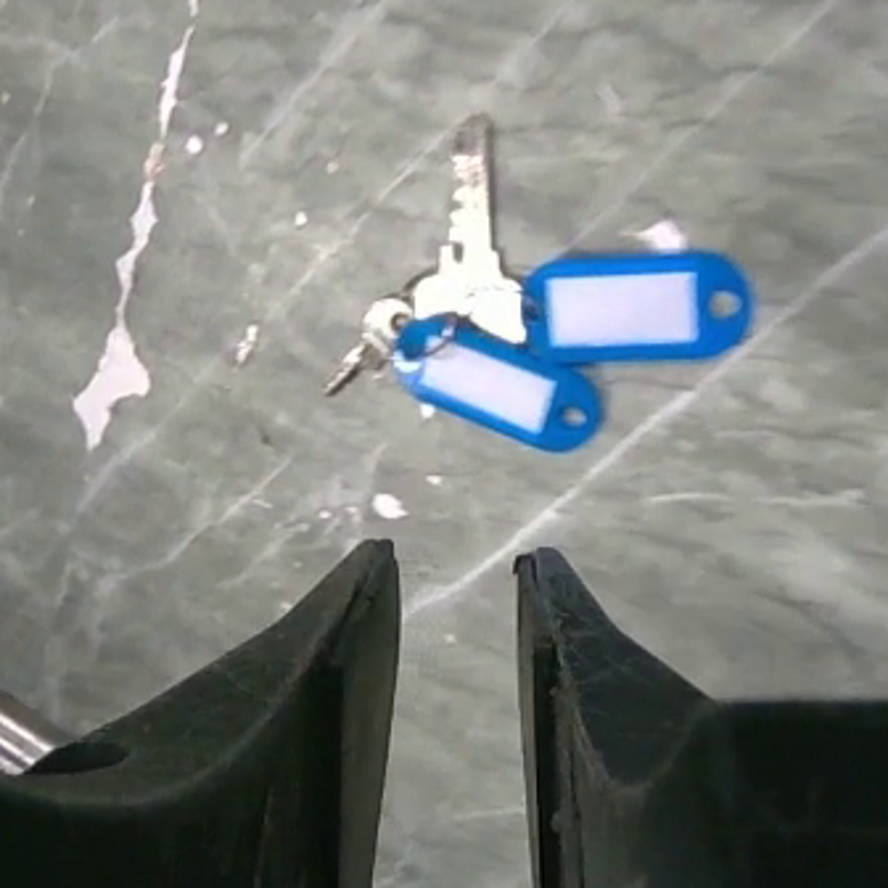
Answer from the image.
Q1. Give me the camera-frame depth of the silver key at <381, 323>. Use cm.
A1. 24.0 centimetres

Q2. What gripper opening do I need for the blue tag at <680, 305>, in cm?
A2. 2.2 centimetres

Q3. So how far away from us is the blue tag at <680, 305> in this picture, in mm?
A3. 213 millimetres

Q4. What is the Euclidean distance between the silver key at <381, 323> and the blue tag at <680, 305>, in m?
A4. 0.070 metres

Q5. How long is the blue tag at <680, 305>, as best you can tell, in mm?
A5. 47 millimetres

